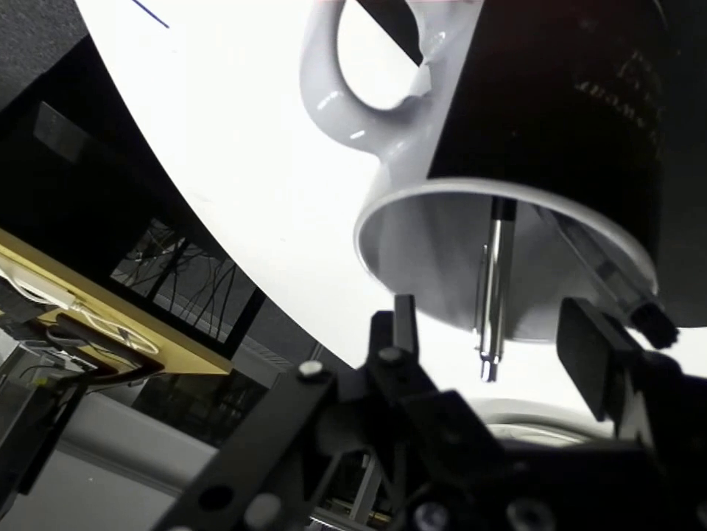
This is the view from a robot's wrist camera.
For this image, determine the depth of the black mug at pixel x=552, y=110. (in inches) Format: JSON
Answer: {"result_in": 4.6}
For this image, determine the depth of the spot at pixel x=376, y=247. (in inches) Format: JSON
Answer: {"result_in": 6.6}
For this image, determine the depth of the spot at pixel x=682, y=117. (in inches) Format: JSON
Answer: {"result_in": 7.5}
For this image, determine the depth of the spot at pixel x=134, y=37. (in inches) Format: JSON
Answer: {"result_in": 11.6}
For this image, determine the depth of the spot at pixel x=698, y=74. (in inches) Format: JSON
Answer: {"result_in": 6.8}
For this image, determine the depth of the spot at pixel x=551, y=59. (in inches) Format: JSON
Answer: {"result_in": 4.9}
